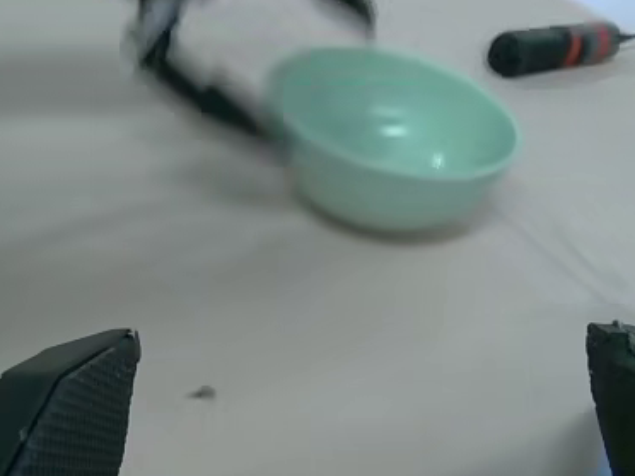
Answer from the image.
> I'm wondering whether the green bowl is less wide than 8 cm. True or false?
False.
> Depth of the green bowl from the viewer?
That's 39.8 cm.
